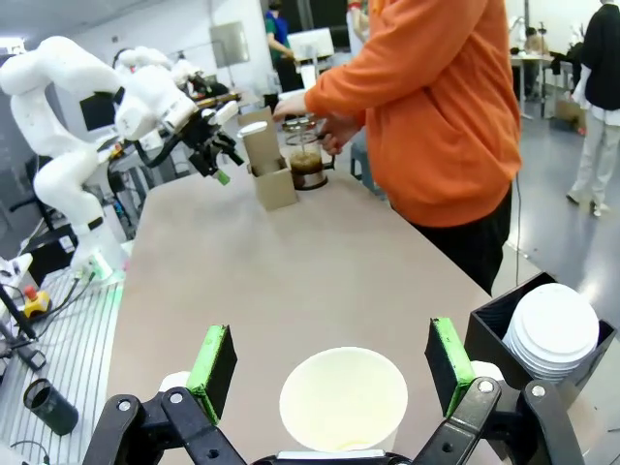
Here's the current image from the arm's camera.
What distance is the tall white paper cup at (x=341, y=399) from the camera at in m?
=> ~0.27 m.
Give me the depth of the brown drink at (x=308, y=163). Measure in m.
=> ~0.88 m.
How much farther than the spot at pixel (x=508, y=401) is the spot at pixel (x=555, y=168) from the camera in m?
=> ~2.64 m.
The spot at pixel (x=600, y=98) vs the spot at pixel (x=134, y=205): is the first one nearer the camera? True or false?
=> True.
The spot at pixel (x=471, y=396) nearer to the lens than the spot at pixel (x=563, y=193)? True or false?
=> True.
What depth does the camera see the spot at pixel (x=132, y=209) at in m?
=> ~2.35 m.
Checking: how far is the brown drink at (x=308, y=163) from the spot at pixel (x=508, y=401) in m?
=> ~0.83 m.
